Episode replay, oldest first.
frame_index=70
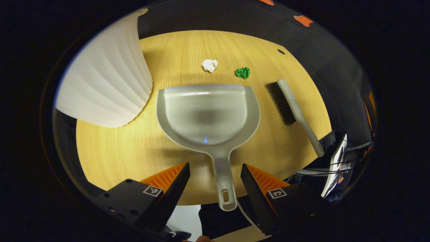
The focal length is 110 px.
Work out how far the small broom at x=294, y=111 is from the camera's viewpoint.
21.6 cm
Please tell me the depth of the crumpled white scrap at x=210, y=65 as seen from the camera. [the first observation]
23.0 cm
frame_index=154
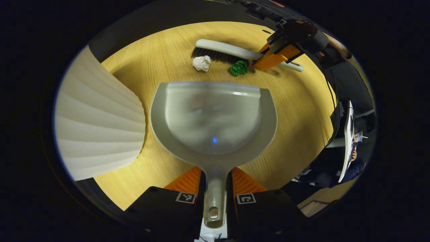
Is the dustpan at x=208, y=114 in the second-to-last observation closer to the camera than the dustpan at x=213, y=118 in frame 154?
No
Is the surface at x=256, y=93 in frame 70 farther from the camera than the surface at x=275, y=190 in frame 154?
Yes
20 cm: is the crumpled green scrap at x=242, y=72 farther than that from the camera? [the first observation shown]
Yes
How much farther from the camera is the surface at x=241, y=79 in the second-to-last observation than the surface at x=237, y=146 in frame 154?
10.4 cm
